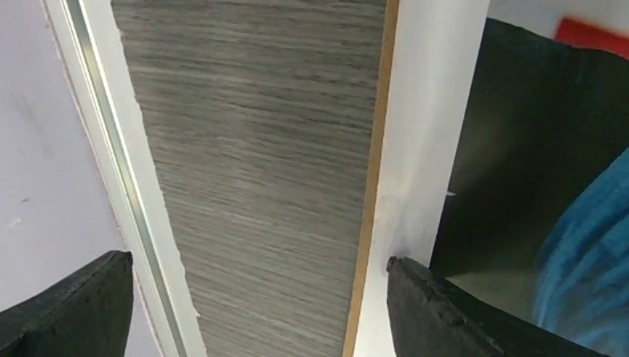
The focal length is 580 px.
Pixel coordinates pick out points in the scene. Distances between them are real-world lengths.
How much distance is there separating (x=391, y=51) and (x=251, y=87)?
0.040 m

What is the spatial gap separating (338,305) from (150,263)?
112 mm

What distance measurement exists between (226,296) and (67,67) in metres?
0.130

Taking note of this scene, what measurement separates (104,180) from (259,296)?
132mm

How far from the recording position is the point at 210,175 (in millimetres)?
172

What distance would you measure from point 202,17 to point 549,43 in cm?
7.9

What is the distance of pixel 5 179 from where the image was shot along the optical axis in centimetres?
23.8

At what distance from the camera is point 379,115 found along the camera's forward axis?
5.25 inches

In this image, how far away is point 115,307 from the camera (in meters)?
0.127

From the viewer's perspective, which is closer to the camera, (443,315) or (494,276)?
(443,315)

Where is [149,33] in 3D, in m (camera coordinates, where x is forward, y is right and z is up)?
(0.152, -0.044, 0.039)

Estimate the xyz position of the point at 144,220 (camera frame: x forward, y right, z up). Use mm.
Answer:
(237, -72, -18)

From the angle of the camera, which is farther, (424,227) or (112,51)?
(112,51)

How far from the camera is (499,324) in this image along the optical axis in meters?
0.097

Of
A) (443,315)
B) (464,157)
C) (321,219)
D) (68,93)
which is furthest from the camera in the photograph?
(68,93)

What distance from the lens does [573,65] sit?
107mm

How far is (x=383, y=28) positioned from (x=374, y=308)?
0.270ft

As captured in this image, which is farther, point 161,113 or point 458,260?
point 161,113

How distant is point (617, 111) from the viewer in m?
0.108

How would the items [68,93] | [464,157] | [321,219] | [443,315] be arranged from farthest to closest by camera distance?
1. [68,93]
2. [321,219]
3. [464,157]
4. [443,315]

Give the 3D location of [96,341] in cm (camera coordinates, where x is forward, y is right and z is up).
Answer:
(11.3, -4.5, -3.3)

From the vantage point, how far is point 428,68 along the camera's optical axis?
121 millimetres

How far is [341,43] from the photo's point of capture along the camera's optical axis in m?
0.128
